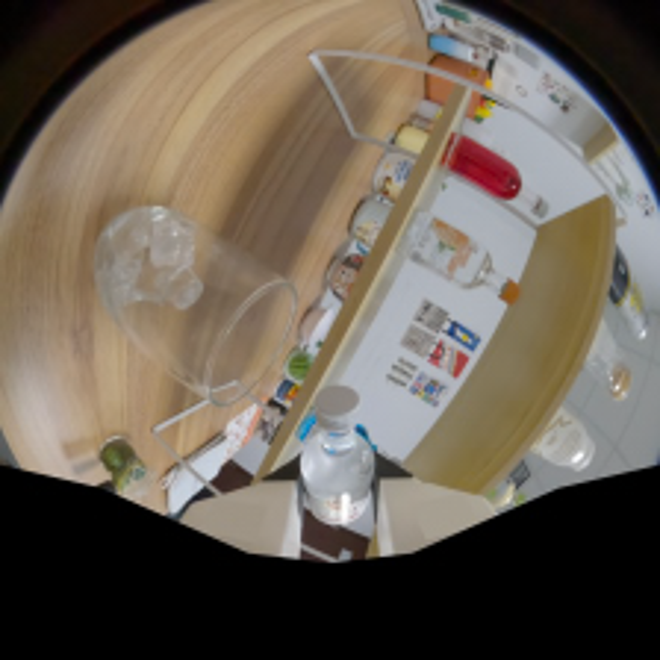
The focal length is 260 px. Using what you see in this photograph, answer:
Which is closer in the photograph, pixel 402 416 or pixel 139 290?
pixel 139 290

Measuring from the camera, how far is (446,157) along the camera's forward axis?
149 mm

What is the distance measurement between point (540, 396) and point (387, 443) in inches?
87.50

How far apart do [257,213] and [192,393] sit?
253 millimetres

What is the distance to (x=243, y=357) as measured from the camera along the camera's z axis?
12.9 cm

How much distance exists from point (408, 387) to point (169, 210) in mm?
2081

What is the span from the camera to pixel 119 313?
0.091 metres

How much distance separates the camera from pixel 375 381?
2.058 metres

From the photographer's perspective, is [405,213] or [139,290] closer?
[139,290]

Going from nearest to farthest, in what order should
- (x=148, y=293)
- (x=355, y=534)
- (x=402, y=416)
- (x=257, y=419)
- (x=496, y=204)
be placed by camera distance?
1. (x=148, y=293)
2. (x=257, y=419)
3. (x=496, y=204)
4. (x=402, y=416)
5. (x=355, y=534)

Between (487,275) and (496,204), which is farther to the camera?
(496,204)

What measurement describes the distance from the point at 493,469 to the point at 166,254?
252 millimetres

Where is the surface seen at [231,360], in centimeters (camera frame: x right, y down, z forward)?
(-5.2, 1.5, 12.7)

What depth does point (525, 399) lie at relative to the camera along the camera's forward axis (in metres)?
0.165

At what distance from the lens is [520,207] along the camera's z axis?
1216mm

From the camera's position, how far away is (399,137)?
0.457m

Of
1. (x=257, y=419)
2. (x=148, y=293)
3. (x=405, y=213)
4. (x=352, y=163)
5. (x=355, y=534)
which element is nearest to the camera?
(x=148, y=293)

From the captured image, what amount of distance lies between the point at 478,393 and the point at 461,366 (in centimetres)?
181.1

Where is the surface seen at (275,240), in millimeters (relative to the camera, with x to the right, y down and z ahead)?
(-73, -122, 322)

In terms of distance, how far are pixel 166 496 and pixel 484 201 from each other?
2.301m

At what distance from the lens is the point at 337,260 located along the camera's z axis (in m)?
0.587

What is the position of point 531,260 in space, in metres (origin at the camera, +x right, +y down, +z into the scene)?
(0.274, -0.097, 0.258)

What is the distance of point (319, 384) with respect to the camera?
172 mm
